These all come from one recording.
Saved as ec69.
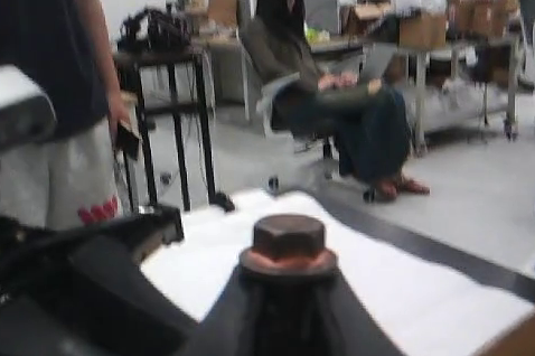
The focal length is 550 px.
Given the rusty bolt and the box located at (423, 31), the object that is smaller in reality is the rusty bolt.
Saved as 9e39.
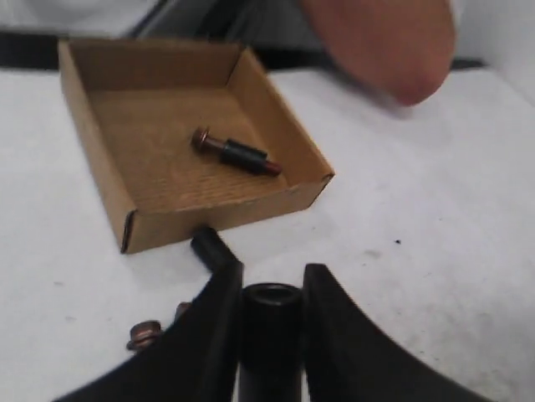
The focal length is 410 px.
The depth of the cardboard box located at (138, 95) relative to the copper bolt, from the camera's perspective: farther.
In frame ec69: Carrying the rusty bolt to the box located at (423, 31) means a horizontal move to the right in the frame.
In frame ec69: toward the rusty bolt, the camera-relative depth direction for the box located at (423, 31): closer
